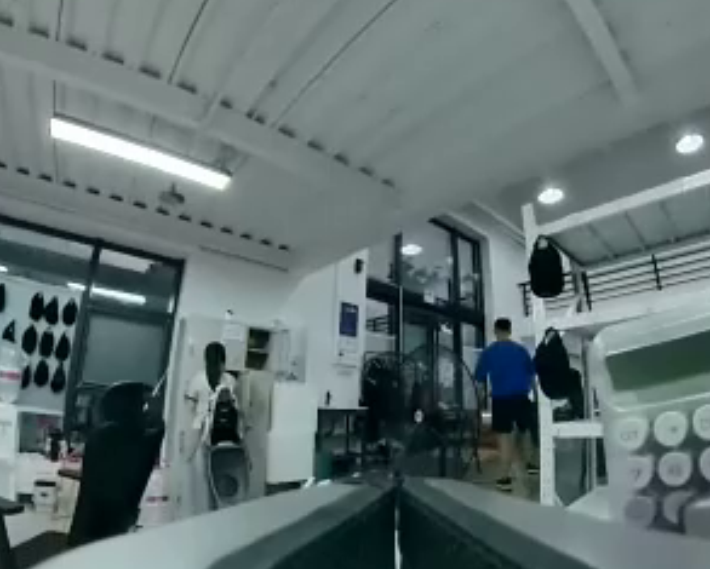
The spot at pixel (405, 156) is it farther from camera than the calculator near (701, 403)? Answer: Yes
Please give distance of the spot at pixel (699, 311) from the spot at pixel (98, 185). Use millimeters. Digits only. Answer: 3979
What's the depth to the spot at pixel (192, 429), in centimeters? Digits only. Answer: 296.6
